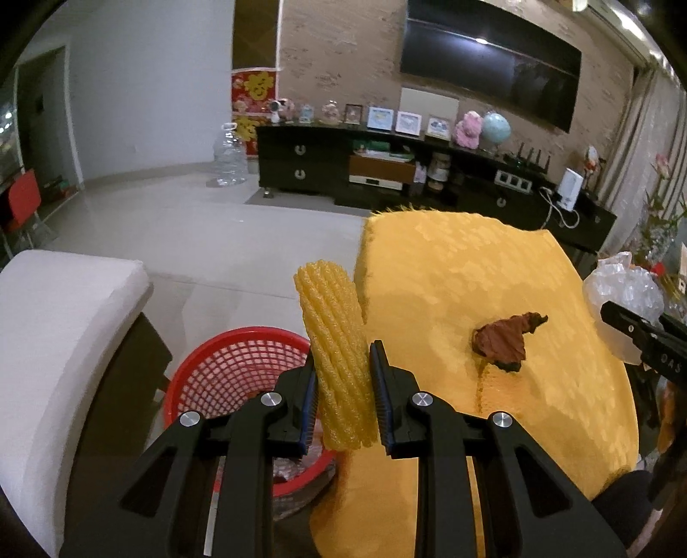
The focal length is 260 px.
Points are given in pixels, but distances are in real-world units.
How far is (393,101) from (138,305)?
1687mm

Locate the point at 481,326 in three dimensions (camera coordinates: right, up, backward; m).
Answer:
(0.212, -0.063, -0.365)

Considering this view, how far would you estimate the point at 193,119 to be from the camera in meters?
1.513

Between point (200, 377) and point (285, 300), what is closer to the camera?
point (200, 377)

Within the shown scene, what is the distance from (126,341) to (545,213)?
1.862 metres

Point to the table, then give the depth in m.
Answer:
[493,266], 0.482 m

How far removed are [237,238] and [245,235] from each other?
0.041 metres

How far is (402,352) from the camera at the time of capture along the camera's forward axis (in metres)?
0.326

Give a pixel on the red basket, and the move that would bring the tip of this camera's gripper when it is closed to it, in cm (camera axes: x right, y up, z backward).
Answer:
[240,374], offset (-14.8, -9.3, -21.5)

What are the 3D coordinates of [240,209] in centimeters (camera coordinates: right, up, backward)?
(-57.7, 42.6, -135.9)

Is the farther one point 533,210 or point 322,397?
point 533,210

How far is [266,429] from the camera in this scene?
0.064m

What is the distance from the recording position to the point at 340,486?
0.207 m

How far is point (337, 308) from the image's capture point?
112 mm

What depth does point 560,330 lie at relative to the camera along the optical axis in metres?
0.365

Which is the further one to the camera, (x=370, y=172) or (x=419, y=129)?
(x=370, y=172)

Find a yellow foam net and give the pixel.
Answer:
(339, 361)

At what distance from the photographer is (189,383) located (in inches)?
10.78

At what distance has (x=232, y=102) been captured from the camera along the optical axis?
55.13 inches

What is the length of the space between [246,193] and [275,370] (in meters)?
1.435
